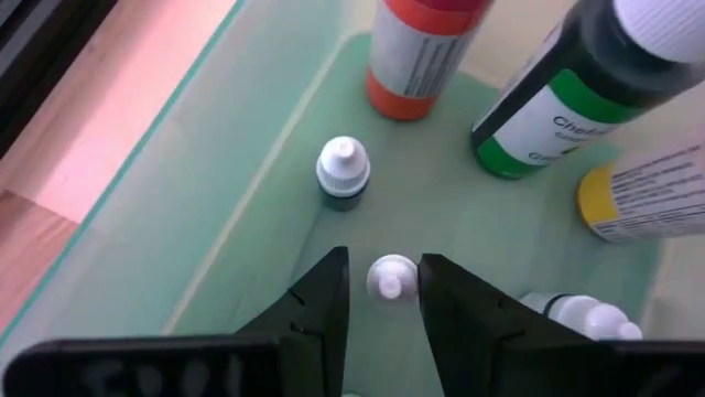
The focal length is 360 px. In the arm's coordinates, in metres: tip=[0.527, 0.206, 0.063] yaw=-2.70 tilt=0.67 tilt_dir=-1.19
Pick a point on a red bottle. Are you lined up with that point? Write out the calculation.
Red bottle: at (424, 28)
Going straight down, the gripper lands at: (388, 264)
Offset right in the picture: about 0.009 m
Offset up in the picture: about 0.062 m
Picture right, in the arm's axes = (cos(yaw), sin(yaw)) = (cos(-2.70), sin(-2.70)) = (-0.904, -0.427)
Picture up, in the arm's axes = (-sin(yaw), cos(yaw)) = (0.427, -0.904)
Move = offset right * picture right + offset up * picture up = 0.009 * (-0.904, -0.427) + 0.062 * (0.427, -0.904) = (0.018, -0.060) m
Goal = tip + move = (0.527, 0.206) + (0.018, -0.060) = (0.545, 0.146) m
Distance to move = sqrt(0.018^2 + (-0.060)^2) = 0.063 m
Lined up (within 0.02 m)? 0.063 >= 0.02, so no
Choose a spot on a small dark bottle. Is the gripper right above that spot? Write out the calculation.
Small dark bottle: at (344, 161)
Going straight down, the gripper lands at: (388, 264)
Offset right in the picture: about -0.013 m
Offset up in the picture: about 0.028 m
Picture right, in the arm's axes = (cos(yaw), sin(yaw)) = (cos(-2.70), sin(-2.70)) = (-0.904, -0.427)
Picture up, in the arm's axes = (-sin(yaw), cos(yaw)) = (0.427, -0.904)
Move = offset right * picture right + offset up * picture up = -0.013 * (-0.904, -0.427) + 0.028 * (0.427, -0.904) = (0.024, -0.020) m
Goal = tip + move = (0.527, 0.206) + (0.024, -0.020) = (0.551, 0.186) m
Distance to move = sqrt(0.024^2 + (-0.020)^2) = 0.031 m
Lined up (within 0.02 m)? 0.031 >= 0.02, so no
